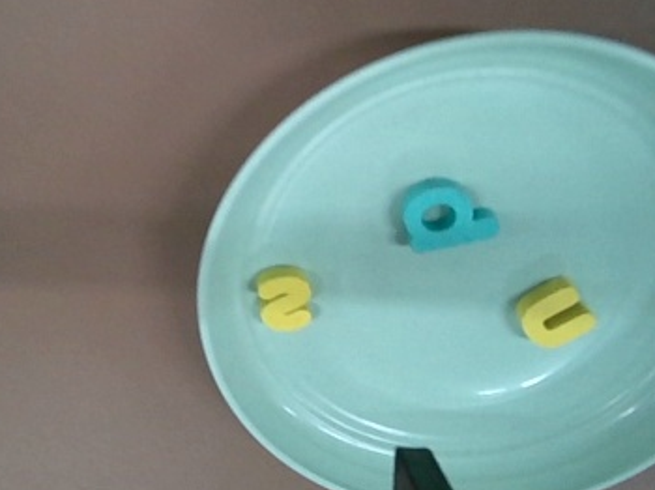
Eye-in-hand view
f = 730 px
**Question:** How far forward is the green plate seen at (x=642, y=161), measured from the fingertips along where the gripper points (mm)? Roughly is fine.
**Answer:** roughly 87 mm

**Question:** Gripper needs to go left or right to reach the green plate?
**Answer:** right

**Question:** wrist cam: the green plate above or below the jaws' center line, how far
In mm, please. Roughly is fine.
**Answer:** 63 mm up

